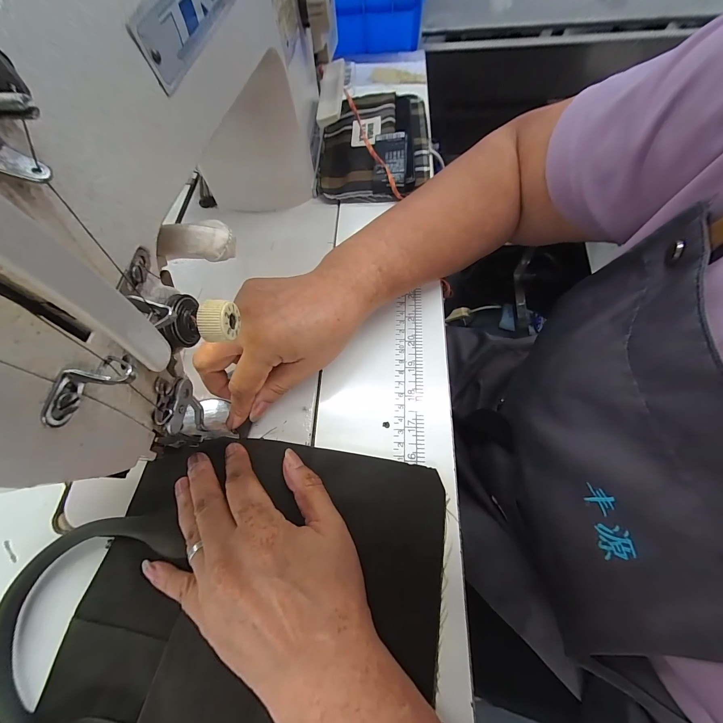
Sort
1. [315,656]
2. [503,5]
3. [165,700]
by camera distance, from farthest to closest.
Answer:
[503,5]
[165,700]
[315,656]

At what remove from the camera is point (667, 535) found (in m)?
0.15

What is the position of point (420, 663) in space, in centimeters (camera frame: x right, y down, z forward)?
(3.4, 17.5, 18.1)

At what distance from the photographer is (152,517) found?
21.4 centimetres

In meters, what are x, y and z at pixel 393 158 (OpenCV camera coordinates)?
(0.035, -0.226, 0.345)

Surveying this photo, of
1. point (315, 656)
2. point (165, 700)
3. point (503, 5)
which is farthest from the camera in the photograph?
point (503, 5)

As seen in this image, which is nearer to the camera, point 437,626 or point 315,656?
point 315,656

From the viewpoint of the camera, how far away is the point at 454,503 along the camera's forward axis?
216 mm

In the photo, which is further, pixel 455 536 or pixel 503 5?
pixel 503 5

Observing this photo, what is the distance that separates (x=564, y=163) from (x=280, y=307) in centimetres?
23.9

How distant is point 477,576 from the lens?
286mm

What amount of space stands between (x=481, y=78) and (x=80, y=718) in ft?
2.98

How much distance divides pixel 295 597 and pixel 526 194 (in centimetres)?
33.3

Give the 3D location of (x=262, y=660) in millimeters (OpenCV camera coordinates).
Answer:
(-48, 146, 152)

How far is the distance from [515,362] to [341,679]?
1.298 ft

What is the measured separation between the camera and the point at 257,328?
200 millimetres

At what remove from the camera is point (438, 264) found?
0.26 meters

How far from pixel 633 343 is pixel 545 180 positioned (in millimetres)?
157

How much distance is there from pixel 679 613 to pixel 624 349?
127 mm

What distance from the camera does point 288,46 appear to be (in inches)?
9.98

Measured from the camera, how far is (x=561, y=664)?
255mm

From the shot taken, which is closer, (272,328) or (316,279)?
(272,328)

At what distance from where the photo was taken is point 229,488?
19.3cm
